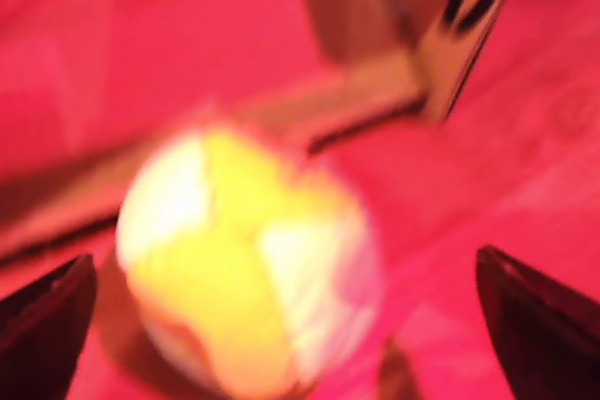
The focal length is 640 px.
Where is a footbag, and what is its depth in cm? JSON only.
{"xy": [248, 265], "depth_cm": 11.3}
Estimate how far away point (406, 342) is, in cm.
15.9
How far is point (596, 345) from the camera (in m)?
0.088
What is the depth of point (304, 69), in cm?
18.5
